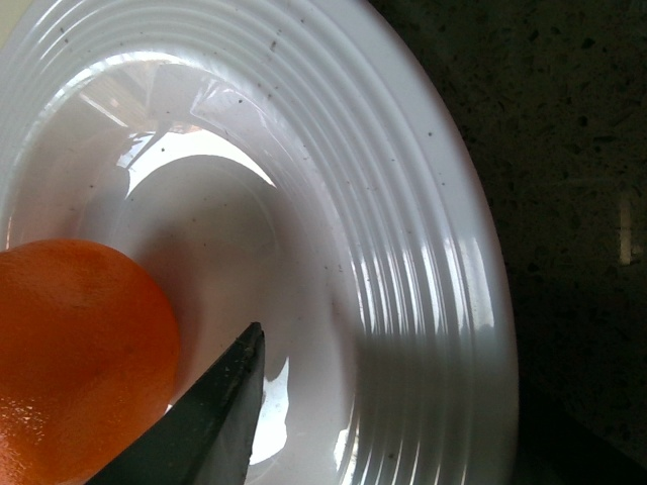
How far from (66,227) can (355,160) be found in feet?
0.440

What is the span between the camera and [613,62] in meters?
0.079

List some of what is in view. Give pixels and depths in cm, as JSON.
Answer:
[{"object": "plate", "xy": [425, 263], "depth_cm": 7.1}, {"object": "orange", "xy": [71, 354], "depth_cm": 10.0}]

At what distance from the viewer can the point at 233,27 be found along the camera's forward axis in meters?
0.091

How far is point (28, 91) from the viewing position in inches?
5.40

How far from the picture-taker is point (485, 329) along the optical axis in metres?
0.067

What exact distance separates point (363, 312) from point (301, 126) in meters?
0.041

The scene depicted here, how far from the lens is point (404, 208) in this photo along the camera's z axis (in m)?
0.072

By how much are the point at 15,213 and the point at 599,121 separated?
0.192 meters

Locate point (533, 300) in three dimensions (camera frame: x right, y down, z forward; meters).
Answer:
(0.047, 0.012, 0.089)

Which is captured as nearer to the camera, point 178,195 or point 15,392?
point 15,392

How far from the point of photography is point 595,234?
8.3cm

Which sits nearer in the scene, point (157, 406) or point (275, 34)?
point (275, 34)

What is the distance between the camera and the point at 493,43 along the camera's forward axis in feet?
0.291

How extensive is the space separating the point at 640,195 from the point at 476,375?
0.162 feet

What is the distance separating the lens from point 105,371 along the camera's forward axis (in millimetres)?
104

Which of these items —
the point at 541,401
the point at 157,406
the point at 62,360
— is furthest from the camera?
the point at 157,406

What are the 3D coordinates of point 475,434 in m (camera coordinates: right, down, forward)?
(0.026, 0.033, 0.069)
